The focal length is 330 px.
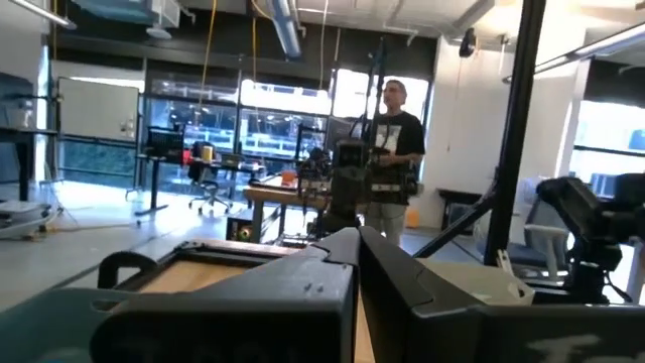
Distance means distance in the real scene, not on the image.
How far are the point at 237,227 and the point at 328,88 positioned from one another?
2.765m

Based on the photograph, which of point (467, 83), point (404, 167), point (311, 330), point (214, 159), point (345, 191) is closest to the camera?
point (311, 330)

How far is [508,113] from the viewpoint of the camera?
2.383 feet

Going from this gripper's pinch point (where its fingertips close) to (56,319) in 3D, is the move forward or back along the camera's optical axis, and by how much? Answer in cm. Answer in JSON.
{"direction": "forward", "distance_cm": 28.2}

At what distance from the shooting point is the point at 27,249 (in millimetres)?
2800

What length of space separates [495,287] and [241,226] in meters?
2.273

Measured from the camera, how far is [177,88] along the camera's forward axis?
4677 millimetres

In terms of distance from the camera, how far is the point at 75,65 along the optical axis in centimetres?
466.5

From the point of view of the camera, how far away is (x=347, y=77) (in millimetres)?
4631

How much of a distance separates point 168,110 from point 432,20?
3.927 metres

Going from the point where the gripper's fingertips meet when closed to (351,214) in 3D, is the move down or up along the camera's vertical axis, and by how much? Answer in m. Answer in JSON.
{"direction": "down", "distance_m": 0.043}

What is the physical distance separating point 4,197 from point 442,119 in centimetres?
544.0

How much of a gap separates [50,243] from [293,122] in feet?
9.980

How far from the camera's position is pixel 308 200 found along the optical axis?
6.628 ft

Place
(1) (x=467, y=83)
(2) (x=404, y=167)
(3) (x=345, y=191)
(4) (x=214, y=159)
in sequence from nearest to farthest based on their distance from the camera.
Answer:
1. (3) (x=345, y=191)
2. (2) (x=404, y=167)
3. (4) (x=214, y=159)
4. (1) (x=467, y=83)

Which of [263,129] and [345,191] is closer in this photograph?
[345,191]

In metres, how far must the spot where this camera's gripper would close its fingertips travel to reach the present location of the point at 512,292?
0.671

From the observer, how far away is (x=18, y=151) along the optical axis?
12.149 feet

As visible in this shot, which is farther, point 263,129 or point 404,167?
point 263,129

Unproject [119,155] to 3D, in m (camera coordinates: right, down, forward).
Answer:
(-2.855, -0.404, 4.483)

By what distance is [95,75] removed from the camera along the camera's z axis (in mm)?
4678

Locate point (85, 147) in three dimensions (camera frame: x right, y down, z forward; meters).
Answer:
(-3.340, -0.517, 4.487)

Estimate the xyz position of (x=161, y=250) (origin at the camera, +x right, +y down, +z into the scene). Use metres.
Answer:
(-1.570, 0.628, 3.109)

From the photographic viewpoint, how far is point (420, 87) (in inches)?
188.19

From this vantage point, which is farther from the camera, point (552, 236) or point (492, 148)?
point (492, 148)

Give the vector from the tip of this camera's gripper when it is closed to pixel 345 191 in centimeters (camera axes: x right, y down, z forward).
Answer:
(2.1, -0.9, 41.8)

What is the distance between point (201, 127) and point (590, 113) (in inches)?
214.02
